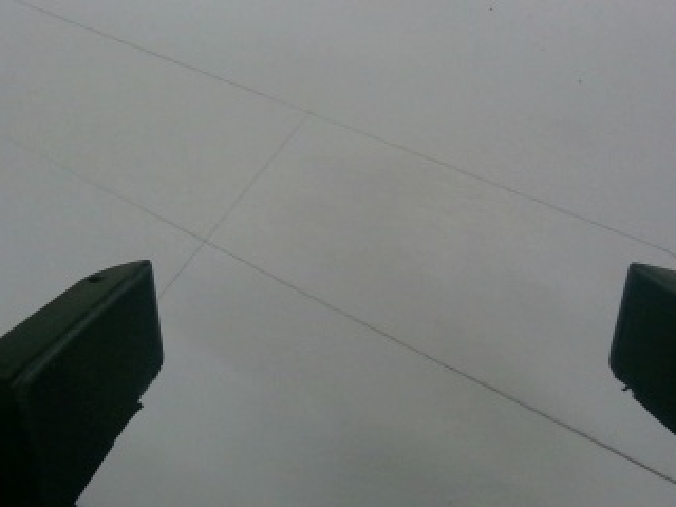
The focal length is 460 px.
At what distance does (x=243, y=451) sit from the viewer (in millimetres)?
170

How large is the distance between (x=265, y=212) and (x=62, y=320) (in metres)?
0.156

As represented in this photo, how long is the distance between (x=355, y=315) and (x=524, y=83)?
0.546 feet

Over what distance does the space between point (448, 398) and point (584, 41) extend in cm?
22.9

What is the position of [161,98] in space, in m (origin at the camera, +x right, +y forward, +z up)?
(-0.101, 0.263, 0.089)

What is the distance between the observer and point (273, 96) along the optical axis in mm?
259

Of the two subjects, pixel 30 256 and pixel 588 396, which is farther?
pixel 30 256

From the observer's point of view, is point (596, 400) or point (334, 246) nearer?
point (596, 400)

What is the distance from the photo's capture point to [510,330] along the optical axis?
187 millimetres

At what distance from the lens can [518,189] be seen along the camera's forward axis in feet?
0.722

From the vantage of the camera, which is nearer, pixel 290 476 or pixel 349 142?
pixel 290 476

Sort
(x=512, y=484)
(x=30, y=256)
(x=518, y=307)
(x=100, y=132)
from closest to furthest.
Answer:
1. (x=512, y=484)
2. (x=518, y=307)
3. (x=30, y=256)
4. (x=100, y=132)

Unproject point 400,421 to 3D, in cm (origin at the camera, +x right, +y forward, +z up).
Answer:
(2.4, 17.2, -6.3)

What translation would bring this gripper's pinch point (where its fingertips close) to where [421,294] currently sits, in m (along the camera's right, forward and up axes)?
(0.026, 0.084, -0.011)

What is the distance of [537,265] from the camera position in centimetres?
20.0

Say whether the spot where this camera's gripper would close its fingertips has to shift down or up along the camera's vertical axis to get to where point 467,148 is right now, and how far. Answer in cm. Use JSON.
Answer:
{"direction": "up", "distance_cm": 6.0}

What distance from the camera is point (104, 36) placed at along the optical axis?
294 millimetres

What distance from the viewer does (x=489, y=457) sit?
0.165 meters

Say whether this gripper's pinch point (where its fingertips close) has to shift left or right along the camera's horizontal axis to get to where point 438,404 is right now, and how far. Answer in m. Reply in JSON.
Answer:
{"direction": "right", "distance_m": 0.029}

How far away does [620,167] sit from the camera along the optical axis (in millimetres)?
223

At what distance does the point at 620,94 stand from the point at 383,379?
0.204m

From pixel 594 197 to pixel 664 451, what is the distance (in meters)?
0.111

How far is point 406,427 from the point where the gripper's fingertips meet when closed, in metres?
0.084

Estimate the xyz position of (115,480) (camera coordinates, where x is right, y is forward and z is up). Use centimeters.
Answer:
(-8.1, 16.8, -8.3)

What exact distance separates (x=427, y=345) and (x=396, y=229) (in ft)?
0.185

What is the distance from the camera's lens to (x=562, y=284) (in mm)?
195

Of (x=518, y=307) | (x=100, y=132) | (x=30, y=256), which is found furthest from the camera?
(x=100, y=132)
